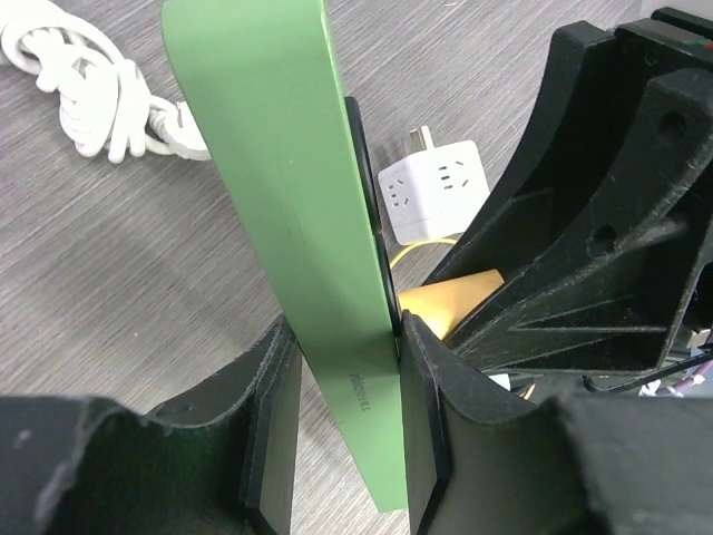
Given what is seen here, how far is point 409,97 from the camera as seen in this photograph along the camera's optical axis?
1.125ft

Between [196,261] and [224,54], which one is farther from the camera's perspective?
[196,261]

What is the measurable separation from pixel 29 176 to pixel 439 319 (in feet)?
0.79

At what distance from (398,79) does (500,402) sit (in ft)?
1.03

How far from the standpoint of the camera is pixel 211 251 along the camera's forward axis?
0.28m

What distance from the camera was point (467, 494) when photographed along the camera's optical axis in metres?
0.06

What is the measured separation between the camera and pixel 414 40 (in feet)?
1.14

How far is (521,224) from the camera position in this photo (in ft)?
0.55

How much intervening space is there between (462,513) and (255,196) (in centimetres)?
7.0

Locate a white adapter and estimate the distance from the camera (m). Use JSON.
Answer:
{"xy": [433, 201], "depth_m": 0.283}

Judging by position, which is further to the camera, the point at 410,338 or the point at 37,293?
the point at 37,293

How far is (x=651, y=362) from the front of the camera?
15.2 centimetres

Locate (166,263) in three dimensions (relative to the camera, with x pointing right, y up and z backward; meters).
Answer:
(-0.118, 0.004, -0.270)

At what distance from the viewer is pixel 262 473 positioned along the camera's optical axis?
0.08 meters

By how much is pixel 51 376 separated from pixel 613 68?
30.1 cm

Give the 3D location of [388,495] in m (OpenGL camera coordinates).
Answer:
(0.016, -0.114, -0.220)

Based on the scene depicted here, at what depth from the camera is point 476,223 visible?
0.17 meters

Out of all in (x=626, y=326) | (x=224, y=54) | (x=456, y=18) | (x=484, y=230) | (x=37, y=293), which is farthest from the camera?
(x=456, y=18)
